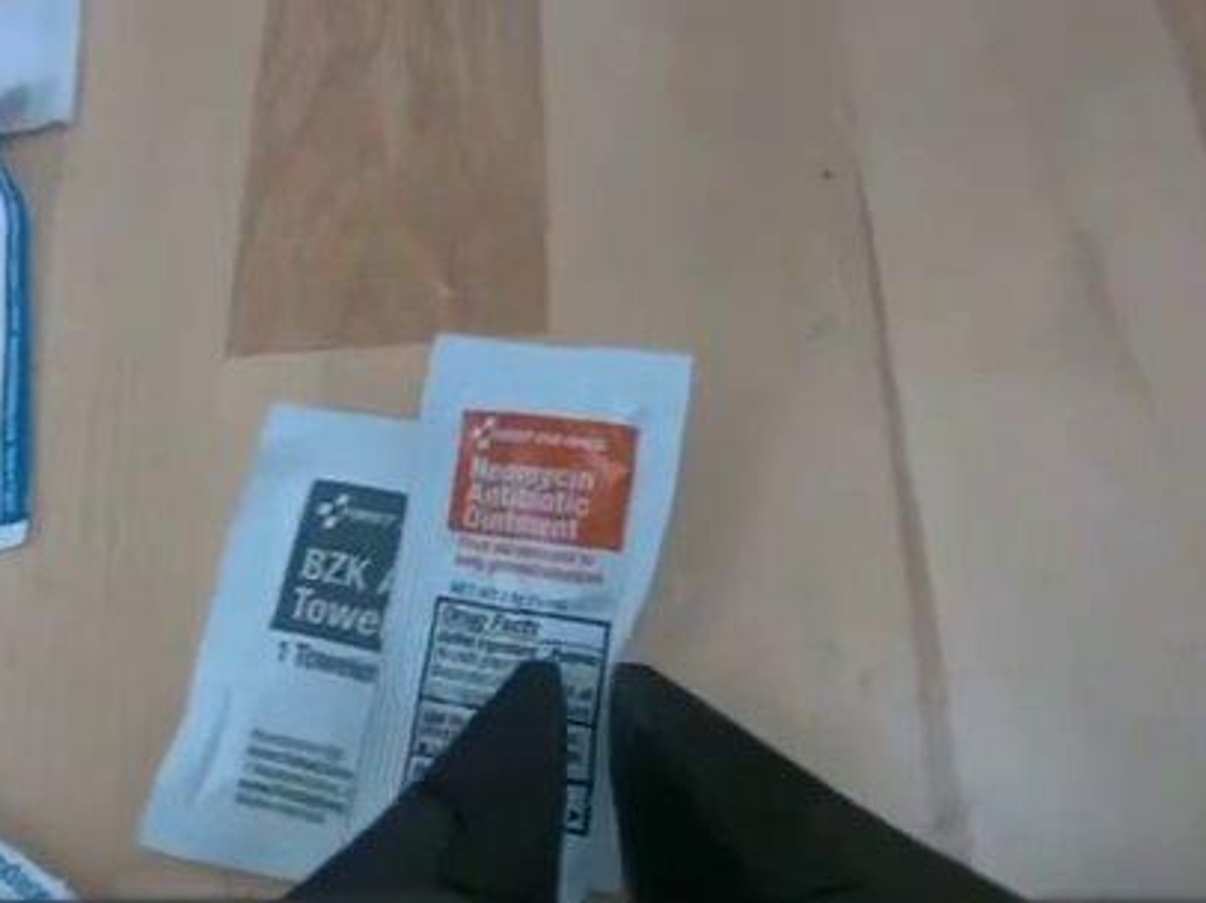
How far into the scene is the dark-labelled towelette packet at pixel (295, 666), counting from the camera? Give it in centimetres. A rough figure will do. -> 10 cm
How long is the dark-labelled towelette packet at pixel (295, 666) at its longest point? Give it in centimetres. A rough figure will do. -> 5 cm
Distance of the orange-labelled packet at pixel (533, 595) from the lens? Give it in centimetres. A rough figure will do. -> 10 cm
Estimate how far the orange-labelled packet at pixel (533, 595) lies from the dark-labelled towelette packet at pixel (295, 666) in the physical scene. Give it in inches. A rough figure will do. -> 1 in
